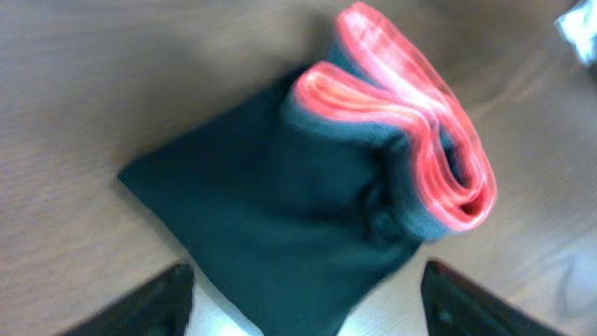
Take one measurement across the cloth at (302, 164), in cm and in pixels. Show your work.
True size ~ 19.0 cm
Edges: (251, 98), (387, 275)
Size in the image = sqrt((387 - 251)**2 + (275 - 98)**2) = 223 px
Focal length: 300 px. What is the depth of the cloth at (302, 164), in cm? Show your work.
Distance from the camera = focal length * true size / size in the image = 300 * 19.0 / 223 = 25.6 cm
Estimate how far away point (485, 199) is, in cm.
19.5
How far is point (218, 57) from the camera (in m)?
0.258
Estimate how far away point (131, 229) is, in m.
0.221
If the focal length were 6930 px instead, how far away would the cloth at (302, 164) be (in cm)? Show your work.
Distance from the camera = focal length * true size / size in the image = 6930 * 19.0 / 223 = 590.4 cm
